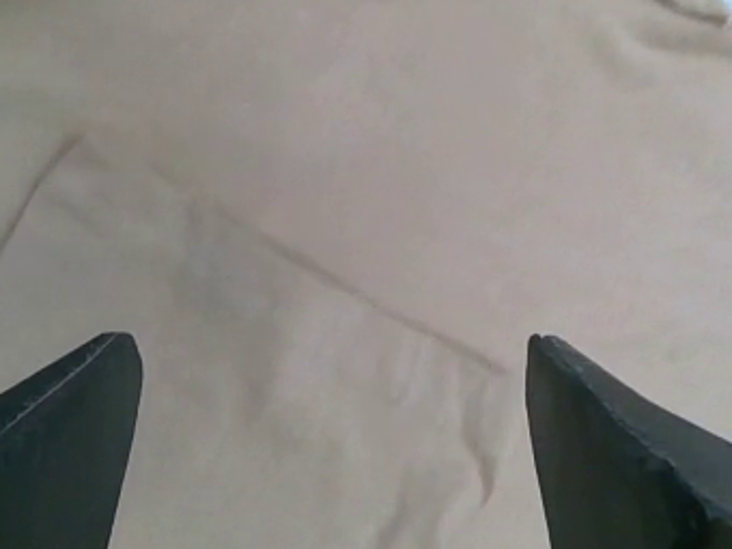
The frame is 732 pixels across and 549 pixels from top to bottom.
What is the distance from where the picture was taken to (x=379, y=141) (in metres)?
0.258

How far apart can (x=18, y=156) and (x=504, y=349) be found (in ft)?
0.564

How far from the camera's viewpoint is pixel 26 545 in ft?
0.336

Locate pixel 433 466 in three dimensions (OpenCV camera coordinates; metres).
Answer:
(0.024, 0.066, 0.298)

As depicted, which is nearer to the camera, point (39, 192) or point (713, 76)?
point (39, 192)

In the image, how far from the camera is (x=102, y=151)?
22.3 cm

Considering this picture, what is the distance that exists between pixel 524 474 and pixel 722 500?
0.245 m

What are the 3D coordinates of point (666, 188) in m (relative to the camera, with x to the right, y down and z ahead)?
(0.114, -0.033, 0.315)

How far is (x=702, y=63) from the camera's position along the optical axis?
0.309m

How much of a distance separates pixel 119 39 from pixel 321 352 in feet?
0.366

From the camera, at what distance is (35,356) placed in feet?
0.753

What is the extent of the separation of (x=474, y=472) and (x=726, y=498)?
0.760ft

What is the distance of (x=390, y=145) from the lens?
10.23 inches

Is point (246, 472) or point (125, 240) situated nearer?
point (125, 240)

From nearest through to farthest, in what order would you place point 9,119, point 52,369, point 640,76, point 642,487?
point 642,487 → point 52,369 → point 9,119 → point 640,76

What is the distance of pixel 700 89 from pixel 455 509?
0.592ft

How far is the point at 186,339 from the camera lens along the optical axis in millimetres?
247

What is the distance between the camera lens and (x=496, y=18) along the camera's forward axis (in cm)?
26.5

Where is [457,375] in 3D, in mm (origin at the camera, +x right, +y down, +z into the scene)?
(32, 35, 293)

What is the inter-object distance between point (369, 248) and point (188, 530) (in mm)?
103

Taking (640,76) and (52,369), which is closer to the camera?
(52,369)

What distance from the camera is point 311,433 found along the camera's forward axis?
0.273m

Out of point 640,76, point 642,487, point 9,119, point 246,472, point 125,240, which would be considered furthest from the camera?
point 640,76
